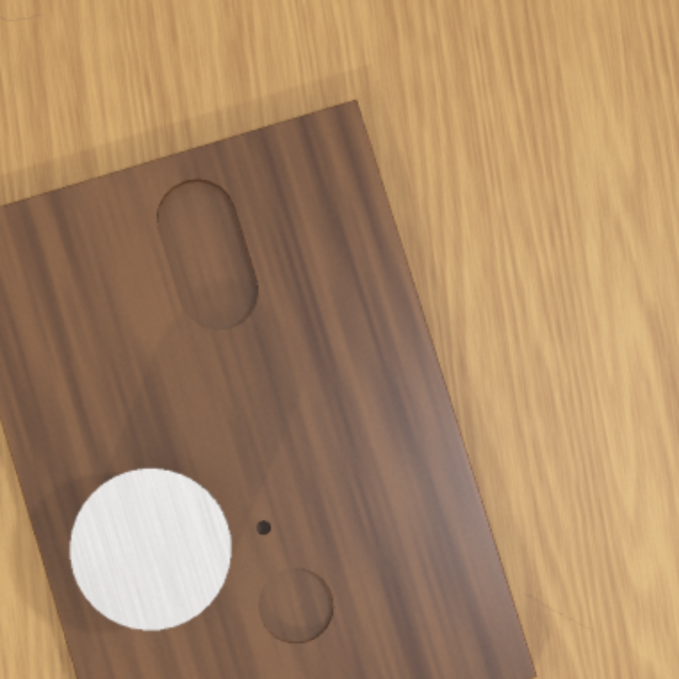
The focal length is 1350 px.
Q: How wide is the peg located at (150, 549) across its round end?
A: about 5 centimetres
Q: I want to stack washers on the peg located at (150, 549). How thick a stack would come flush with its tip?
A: about 4 centimetres
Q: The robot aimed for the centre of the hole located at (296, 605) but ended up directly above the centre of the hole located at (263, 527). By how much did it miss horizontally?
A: about 3 centimetres
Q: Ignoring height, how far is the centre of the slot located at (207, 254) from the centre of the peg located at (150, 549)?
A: about 11 centimetres
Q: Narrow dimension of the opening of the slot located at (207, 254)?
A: about 3 centimetres
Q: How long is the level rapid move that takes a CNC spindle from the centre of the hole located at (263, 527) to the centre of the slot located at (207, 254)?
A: about 10 centimetres
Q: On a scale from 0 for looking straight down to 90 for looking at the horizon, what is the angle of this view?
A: about 8 deg
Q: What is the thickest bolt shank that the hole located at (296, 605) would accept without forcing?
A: about 3 centimetres
